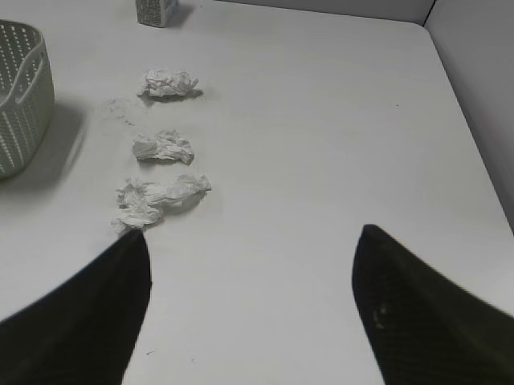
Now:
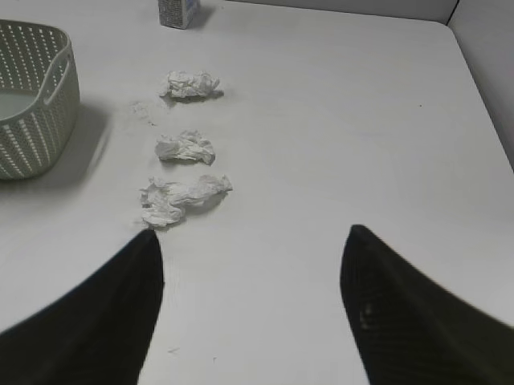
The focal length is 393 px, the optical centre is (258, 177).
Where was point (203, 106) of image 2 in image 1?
[182, 105]
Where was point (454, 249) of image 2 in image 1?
[429, 246]
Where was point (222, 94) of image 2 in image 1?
[200, 93]
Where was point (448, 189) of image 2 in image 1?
[423, 187]
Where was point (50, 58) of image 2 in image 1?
[23, 56]
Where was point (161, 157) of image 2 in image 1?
[139, 157]
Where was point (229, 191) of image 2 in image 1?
[208, 191]
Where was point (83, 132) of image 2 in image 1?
[57, 132]
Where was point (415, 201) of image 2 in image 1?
[392, 200]
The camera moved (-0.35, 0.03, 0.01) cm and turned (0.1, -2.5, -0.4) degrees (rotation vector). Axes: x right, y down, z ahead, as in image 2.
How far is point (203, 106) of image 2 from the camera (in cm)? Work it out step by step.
Same point in image 1: (182, 105)
Lens distortion: small
With the camera's turn undone = (182, 105) rotated by (-0.1, 2.5, 0.4) degrees = (200, 106)
Disparity in x = 200 - 203 = -3 px, too small to triangulate
Estimated depth: about 47.0 cm
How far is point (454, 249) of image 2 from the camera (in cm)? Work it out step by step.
Same point in image 1: (429, 246)
Lens distortion: small
With the camera's turn undone = (429, 246) rotated by (-0.1, 2.5, 0.4) degrees = (449, 249)
Disparity in x = 449 - 454 = -5 px, too small to triangulate
Estimated depth: about 36.1 cm
